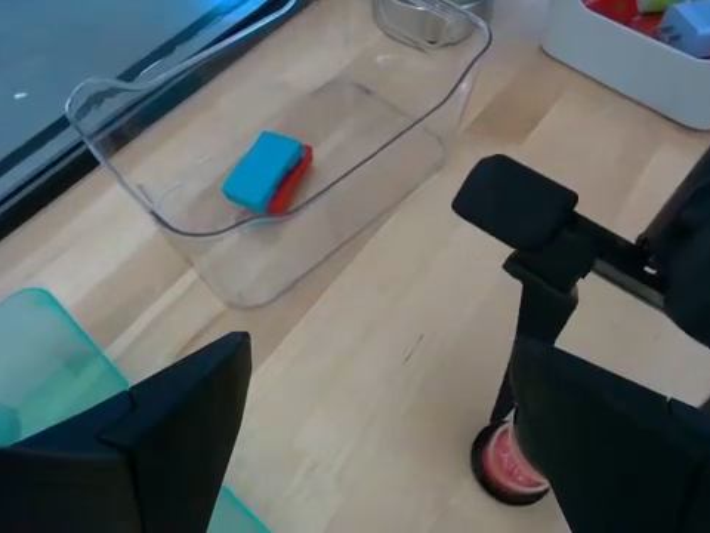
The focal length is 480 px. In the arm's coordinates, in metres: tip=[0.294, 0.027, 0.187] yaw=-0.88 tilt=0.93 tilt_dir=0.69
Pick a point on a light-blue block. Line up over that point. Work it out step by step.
Light-blue block: pixel (259, 172)
Where the gripper would land: (355, 493)
Error right in the picture ≈ -0.069 m
Error up in the picture ≈ 0.215 m
Picture right, in the arm's axes = (cos(yaw), sin(yaw)) = (cos(-0.88), sin(-0.88)) = (0.637, -0.771)
Picture up, in the arm's axes = (-sin(yaw), cos(yaw)) = (0.771, 0.637)
Move = error right · picture right + error up · picture up = -0.069 · (0.637, -0.771) + 0.215 · (0.771, 0.637) = (0.122, 0.190) m
Goal = tip + move = (0.294, 0.027) + (0.122, 0.190) = (0.416, 0.217) m
Length of the move = √(0.122² + 0.190²) = 0.226 m
Already lined up (within 0.02 m)? 0.226 ≥ 0.02, so no
